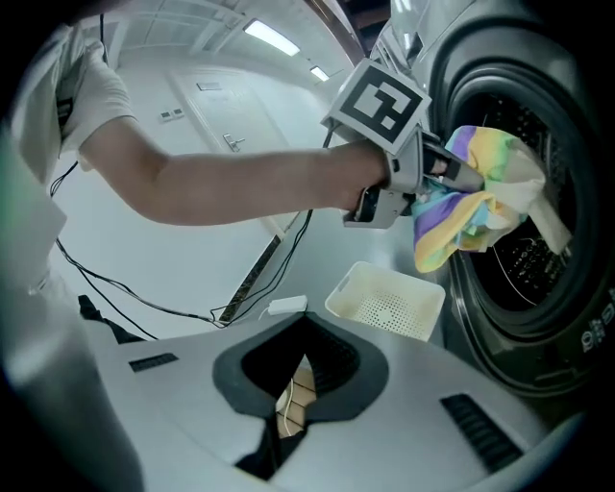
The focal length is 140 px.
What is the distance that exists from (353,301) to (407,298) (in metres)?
0.238

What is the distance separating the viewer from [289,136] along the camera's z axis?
1.873m

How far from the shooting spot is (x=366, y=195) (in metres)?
0.137

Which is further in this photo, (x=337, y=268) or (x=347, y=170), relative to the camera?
(x=337, y=268)

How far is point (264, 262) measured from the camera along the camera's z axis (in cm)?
129.6

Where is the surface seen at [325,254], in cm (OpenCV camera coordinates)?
(12.3, 8.0, 101.6)

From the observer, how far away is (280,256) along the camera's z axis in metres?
1.295

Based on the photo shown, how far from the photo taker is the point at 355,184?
0.128m

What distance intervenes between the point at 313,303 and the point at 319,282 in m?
0.132

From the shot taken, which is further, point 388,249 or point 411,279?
point 388,249

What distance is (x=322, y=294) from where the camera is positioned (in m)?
0.767

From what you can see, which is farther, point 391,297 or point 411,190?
point 391,297

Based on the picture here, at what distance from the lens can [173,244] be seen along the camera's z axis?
0.715 meters

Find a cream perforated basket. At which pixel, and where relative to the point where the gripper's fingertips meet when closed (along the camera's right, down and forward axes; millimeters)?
(384,302), offset (342, 206, 454)

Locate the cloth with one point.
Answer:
[476, 197]

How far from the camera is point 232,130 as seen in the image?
3.641 ft

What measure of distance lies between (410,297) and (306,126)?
3129mm

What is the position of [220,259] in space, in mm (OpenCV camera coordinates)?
(-647, 126, 973)

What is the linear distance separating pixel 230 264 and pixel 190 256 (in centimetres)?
30.1
